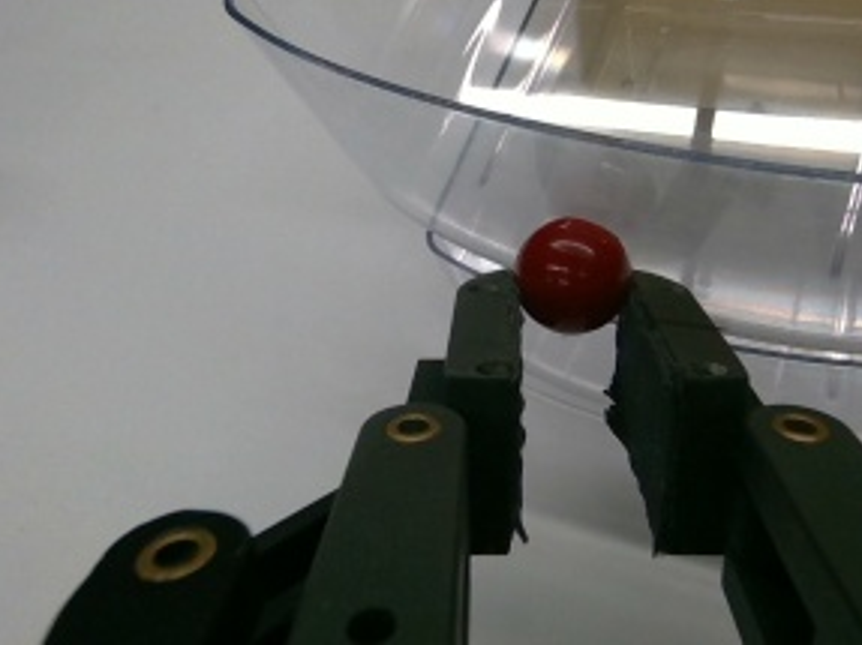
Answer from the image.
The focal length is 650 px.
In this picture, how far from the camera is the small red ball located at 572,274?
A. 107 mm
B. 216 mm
A.
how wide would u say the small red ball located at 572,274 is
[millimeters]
20 mm
